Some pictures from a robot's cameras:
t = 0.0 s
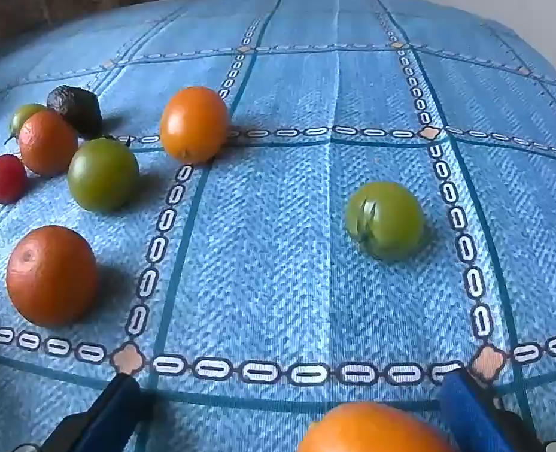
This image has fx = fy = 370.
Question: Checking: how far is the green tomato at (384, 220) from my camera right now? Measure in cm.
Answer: approximately 12.4cm

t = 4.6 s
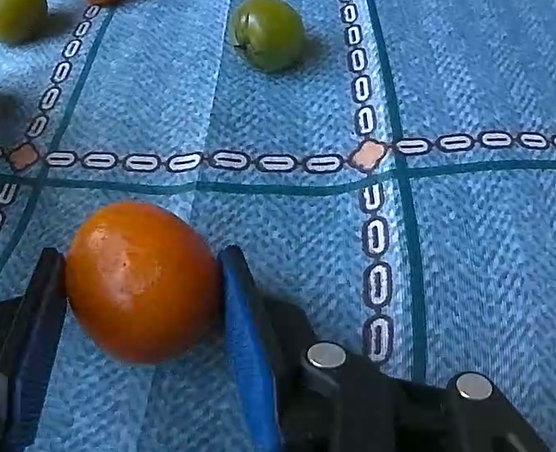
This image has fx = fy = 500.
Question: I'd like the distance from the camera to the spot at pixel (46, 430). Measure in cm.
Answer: approximately 12.0cm

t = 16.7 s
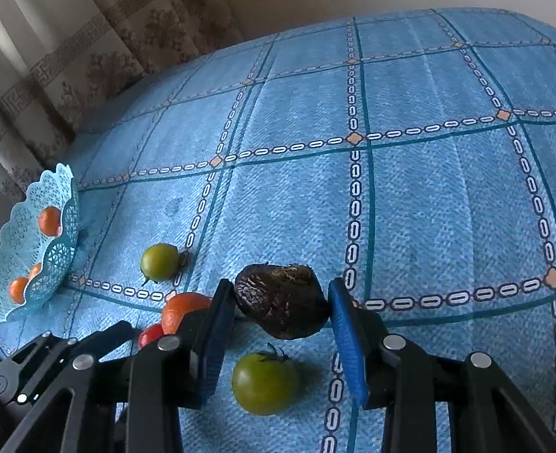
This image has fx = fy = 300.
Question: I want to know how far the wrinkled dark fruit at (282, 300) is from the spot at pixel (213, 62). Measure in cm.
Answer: approximately 43.6cm

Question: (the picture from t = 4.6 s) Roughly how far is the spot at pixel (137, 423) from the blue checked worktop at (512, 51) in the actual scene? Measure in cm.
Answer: approximately 19.8cm

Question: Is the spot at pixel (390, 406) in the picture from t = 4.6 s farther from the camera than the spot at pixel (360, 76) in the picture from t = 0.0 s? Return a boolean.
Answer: false

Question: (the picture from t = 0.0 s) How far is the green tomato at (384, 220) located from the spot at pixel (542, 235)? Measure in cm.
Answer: approximately 8.2cm

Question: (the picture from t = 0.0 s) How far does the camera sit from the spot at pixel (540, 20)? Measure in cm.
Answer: approximately 84.6cm

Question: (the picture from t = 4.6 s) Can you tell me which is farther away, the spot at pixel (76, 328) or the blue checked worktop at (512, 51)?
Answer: the blue checked worktop at (512, 51)

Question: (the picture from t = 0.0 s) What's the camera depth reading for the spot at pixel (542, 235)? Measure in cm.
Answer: approximately 13.5cm

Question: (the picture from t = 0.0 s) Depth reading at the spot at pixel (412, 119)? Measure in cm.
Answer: approximately 20.1cm

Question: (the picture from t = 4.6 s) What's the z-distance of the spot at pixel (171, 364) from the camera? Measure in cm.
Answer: approximately 13.1cm

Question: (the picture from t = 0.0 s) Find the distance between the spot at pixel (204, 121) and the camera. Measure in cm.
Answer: approximately 16.8cm

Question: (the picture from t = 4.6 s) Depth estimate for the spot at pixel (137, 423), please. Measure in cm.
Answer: approximately 12.3cm

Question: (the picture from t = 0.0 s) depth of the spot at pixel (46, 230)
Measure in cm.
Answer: approximately 12.0cm

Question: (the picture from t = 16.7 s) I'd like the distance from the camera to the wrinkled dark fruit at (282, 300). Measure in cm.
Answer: approximately 10.6cm

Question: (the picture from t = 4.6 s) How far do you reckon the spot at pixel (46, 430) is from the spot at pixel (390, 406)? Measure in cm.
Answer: approximately 9.5cm

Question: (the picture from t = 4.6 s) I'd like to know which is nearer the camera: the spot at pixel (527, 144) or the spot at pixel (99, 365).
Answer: the spot at pixel (99, 365)

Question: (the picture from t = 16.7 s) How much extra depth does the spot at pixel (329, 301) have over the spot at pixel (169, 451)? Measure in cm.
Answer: approximately 7.7cm

